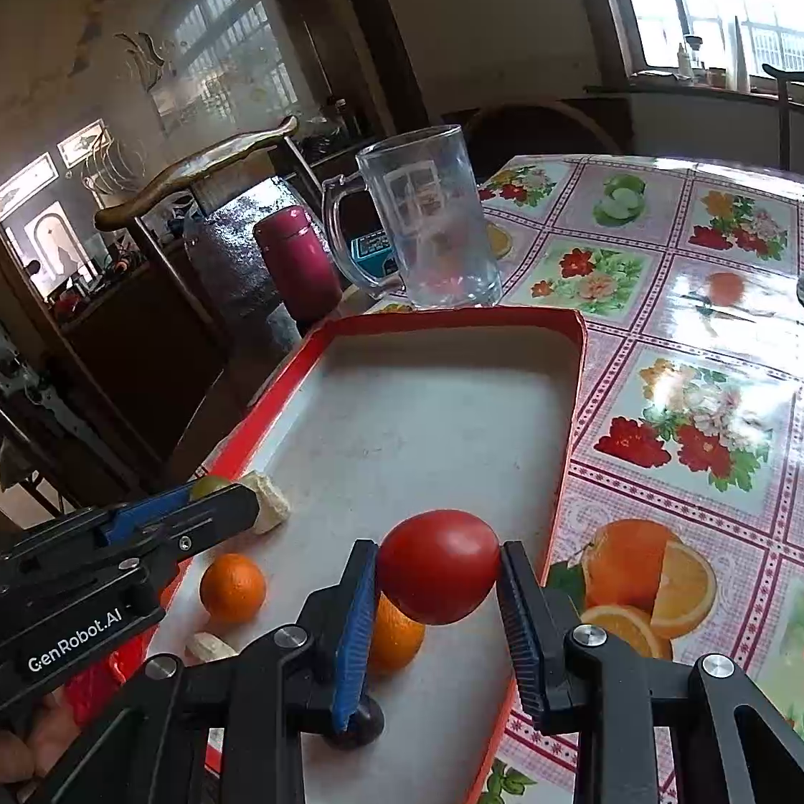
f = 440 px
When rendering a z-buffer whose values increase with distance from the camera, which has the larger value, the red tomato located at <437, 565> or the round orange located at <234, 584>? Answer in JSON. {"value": "the round orange"}
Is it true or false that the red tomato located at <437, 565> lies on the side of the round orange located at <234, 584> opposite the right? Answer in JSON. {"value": "false"}
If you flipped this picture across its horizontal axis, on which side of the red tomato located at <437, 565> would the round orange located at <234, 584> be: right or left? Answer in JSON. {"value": "left"}
